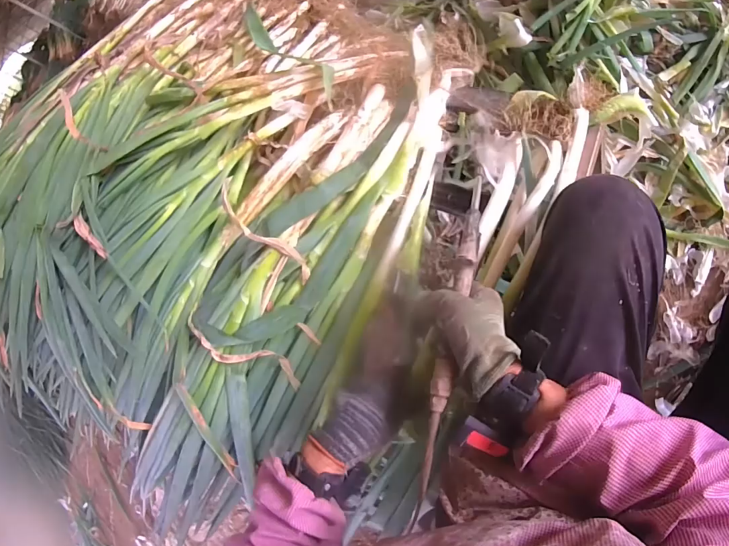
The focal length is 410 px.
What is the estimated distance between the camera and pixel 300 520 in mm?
346

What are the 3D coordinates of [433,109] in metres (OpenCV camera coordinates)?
(0.093, -0.230, 0.538)

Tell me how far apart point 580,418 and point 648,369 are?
0.53 metres

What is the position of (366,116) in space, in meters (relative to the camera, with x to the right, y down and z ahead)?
(0.000, -0.214, 0.536)

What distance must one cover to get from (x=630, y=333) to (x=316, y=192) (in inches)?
16.23

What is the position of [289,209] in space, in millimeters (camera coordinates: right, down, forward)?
(-100, -83, 532)

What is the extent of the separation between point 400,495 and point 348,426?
151 mm

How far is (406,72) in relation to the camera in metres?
0.51

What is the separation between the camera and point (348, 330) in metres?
0.56

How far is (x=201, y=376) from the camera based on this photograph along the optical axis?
0.54 meters

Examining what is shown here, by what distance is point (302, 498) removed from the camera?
13.69 inches

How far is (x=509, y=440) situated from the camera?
0.32 m

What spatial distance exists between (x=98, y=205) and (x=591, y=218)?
2.314ft

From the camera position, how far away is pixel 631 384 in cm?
33.0

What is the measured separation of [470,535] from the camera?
27.3 centimetres

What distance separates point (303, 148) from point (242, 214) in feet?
0.41

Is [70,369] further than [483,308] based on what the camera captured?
Yes

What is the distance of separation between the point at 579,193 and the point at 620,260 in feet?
0.24

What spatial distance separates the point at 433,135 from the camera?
551 mm
